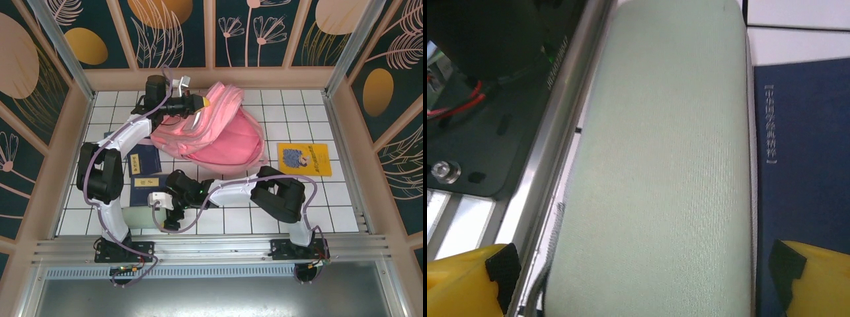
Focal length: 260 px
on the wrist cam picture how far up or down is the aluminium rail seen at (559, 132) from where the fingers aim up 1.6 cm
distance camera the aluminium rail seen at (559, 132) 16.3 cm
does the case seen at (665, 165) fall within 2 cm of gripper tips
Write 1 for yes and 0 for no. 0
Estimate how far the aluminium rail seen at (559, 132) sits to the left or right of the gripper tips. left 5.2 cm
